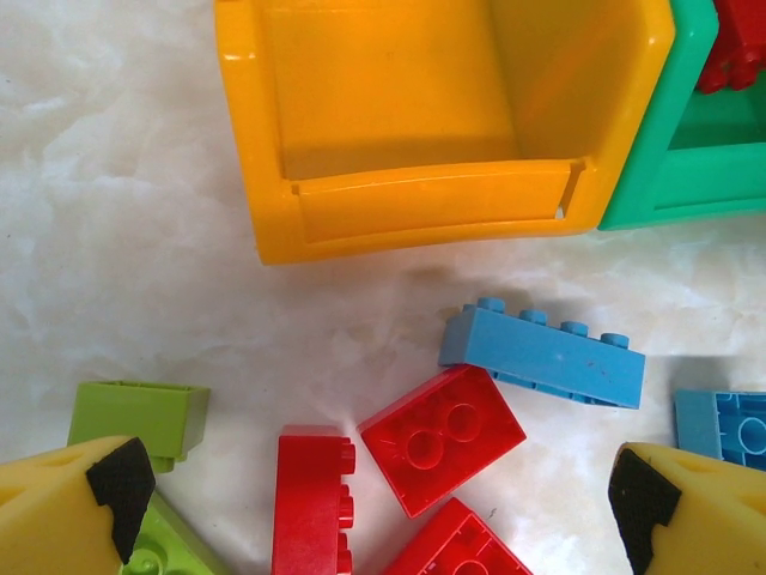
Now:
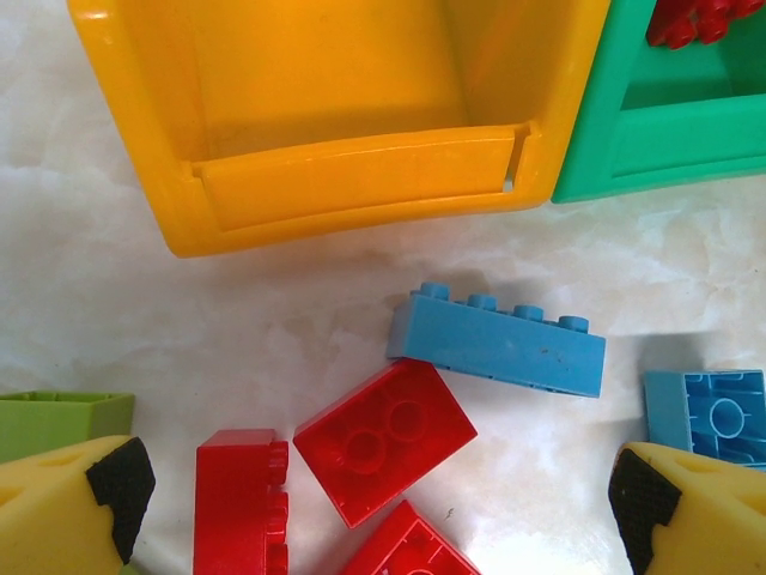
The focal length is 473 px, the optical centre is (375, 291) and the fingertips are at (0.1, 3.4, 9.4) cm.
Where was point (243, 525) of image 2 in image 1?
[319, 509]
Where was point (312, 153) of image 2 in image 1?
[393, 177]
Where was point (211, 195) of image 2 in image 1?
[303, 211]
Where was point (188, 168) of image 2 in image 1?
[288, 186]
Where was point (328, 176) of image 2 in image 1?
[405, 198]
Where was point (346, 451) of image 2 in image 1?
[407, 447]
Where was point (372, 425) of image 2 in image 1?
[431, 425]
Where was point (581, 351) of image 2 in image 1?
[623, 365]
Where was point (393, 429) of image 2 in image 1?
[449, 430]
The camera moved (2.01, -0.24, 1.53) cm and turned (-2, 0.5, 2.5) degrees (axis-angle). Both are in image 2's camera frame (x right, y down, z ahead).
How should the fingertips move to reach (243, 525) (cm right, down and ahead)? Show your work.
Match in image 1: (319, 509)
Lens distortion: small
Without the rotation = (319, 509) rotated by (2, -0.5, -2.5) degrees = (325, 492)
Disparity in x = 325 − 243 = 82 px
Pixels from centre = 325 − 375 = -50 px
Depth = (focal length × move right − pixels from centre × move ahead) ÷ disparity = (473 × 2.01 − (-50) × 1.53) ÷ 82 = (950.73 − (-76.5)) ÷ 82 = 1027.23 ÷ 82 = 12.5 cm
Right of the camera = (x − centre x) × depth ÷ focal length = (243 − 375) × 12.5 ÷ 473 = -3.5 cm
Down from the camera = (y − centre y) × depth ÷ focal length = (525 − 291) × 12.5 ÷ 473 = 6.2 cm
From the fingertips = (right, down, depth) − fingertips = (-3.5, 6.2, 12.5) − (0.1, 3.4, 9.4) = (-3.6, 2.8, 3.1) cm
Would the fingertips close on that exact spot? no
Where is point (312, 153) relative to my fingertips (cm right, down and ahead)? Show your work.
Match in image 1: (393, 177)
Lens distortion: small
Without the rotation = (393, 177) rotated by (2, -0.5, -2.5) degrees = (384, 159)
Disparity in x = 384 − 312 = 72 px
Pixels from centre = 384 − 375 = 9 px
Depth = (focal length × move right − pixels from centre × move ahead) ÷ disparity = (473 × 2.01 − 9 × 1.53) ÷ 72 = (950.73 − 13.77) ÷ 72 = 936.96 ÷ 72 = 13.0 cm
Right of the camera = (x − centre x) × depth ÷ focal length = (312 − 375) × 13.0 ÷ 473 = -1.7 cm
Down from the camera = (y − centre y) × depth ÷ focal length = (153 − 291) × 13.0 ÷ 473 = -3.8 cm
From the fingertips = (right, down, depth) − fingertips = (-1.7, -3.8, 13.0) − (0.1, 3.4, 9.4) = (-1.8, -7.2, 3.6) cm
Would the fingertips close on that exact spot? no
